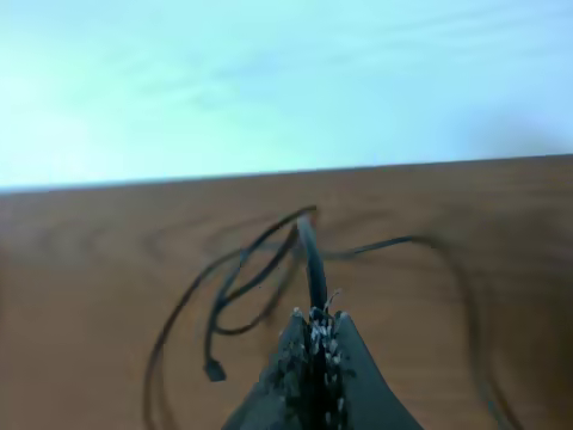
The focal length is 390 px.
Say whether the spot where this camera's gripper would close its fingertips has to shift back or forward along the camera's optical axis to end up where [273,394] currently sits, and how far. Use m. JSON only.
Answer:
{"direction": "back", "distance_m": 0.030}

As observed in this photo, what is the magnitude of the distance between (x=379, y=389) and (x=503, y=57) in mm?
319

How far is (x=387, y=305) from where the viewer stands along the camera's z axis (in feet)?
1.08

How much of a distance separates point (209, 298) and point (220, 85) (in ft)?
0.71

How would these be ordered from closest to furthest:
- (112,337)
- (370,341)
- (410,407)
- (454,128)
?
1. (410,407)
2. (370,341)
3. (454,128)
4. (112,337)

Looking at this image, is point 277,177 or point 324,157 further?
point 277,177

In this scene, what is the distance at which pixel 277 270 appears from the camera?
0.40m

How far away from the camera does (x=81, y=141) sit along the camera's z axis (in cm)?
52.5

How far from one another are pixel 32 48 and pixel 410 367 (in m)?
0.48

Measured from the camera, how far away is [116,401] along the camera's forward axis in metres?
0.37

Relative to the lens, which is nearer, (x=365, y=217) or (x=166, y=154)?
(x=365, y=217)

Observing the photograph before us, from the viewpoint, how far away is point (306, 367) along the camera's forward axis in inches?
2.89

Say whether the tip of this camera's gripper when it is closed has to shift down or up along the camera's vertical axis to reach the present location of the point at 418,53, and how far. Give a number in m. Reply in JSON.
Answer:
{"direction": "up", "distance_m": 0.168}

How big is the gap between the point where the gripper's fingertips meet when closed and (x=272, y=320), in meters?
0.28

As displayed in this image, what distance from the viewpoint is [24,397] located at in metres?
0.42

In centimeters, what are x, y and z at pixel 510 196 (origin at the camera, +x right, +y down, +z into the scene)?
(21.0, -1.7, 34.8)

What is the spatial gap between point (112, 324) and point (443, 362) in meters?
0.34

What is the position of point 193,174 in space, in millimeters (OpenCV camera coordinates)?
(-122, -53, 523)

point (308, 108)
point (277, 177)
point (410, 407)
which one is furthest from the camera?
point (277, 177)

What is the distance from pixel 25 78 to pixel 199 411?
1.351ft

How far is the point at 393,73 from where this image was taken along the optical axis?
331 millimetres

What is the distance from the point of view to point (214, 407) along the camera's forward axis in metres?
0.33

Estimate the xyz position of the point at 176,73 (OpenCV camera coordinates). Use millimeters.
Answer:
(-110, -142, 395)

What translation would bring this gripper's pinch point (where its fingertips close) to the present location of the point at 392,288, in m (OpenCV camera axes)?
(0.088, 0.031, 0.243)

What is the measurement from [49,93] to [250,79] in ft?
0.84

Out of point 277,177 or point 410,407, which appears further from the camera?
point 277,177

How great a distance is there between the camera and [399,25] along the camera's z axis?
29.9 cm
